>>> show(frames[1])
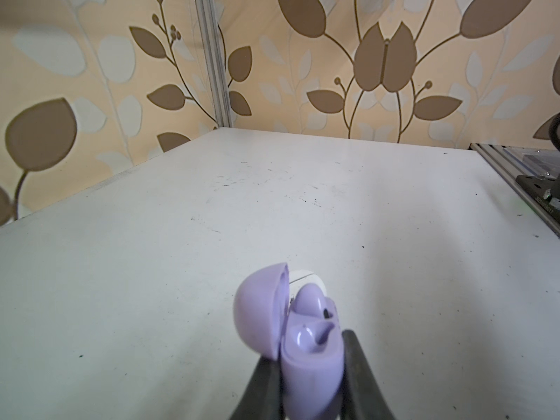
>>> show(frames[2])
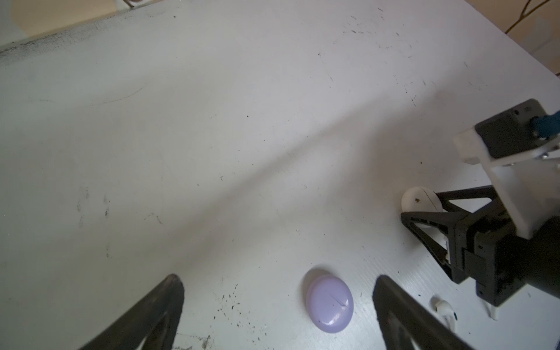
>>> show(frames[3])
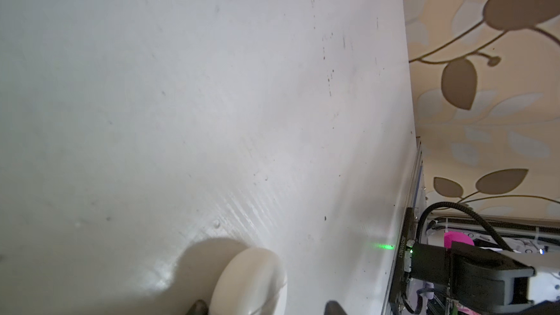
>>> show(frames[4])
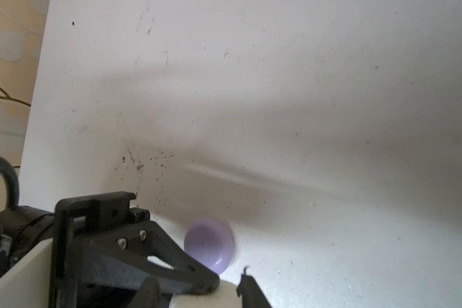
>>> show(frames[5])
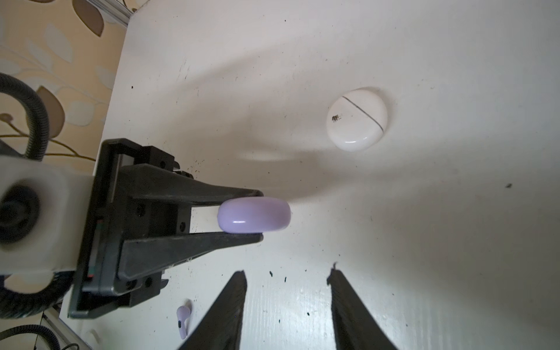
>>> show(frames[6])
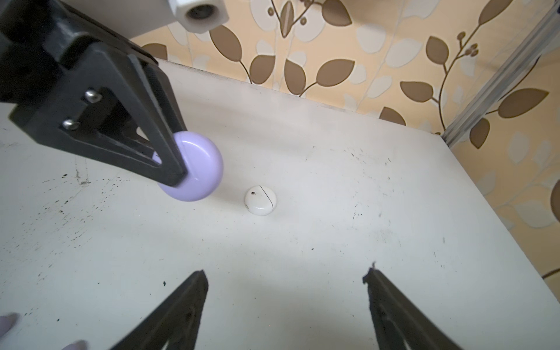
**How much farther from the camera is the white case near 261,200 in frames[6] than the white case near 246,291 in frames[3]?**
216 millimetres.

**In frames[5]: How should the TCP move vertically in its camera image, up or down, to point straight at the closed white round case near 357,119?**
Up.

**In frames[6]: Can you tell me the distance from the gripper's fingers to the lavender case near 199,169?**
91 millimetres.

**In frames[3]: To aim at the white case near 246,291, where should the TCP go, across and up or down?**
Left 8 millimetres, then up 14 millimetres.

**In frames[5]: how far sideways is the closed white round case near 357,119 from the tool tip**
Right 58 millimetres.

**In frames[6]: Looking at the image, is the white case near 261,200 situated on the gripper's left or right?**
Left.

